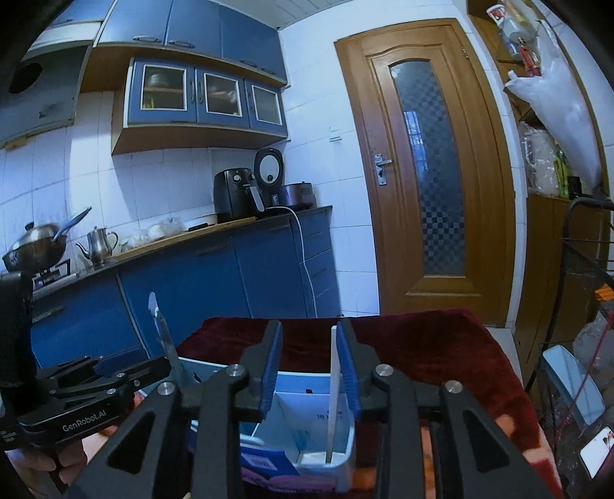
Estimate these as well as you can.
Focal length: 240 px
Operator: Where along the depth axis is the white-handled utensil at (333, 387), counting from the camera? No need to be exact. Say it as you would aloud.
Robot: fifteen centimetres
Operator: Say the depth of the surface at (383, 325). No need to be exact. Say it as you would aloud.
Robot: thirty-nine centimetres
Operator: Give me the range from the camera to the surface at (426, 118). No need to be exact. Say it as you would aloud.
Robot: ninety-seven centimetres
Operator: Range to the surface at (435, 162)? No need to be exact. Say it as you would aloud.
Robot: one hundred three centimetres
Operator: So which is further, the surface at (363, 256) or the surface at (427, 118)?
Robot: the surface at (363, 256)
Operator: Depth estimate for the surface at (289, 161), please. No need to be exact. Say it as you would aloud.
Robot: one hundred fifty-one centimetres
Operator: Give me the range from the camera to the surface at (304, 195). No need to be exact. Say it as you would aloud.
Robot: one hundred thirty-five centimetres
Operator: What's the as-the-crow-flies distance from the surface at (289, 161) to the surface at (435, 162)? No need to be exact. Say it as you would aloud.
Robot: ninety-six centimetres
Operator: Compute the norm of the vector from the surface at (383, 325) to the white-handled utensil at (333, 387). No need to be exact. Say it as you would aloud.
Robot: twenty-seven centimetres
